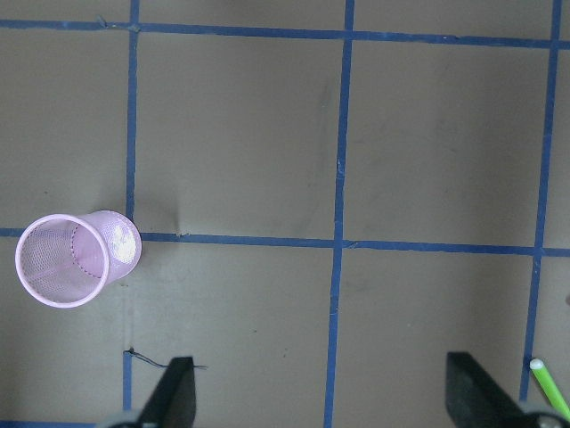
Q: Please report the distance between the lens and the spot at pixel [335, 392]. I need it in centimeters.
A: 51 cm
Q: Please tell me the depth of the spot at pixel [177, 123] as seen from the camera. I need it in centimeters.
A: 48 cm
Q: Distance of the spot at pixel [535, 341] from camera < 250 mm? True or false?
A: false
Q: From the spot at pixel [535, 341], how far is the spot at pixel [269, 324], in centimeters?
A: 32 cm
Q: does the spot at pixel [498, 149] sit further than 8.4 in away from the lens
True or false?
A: true
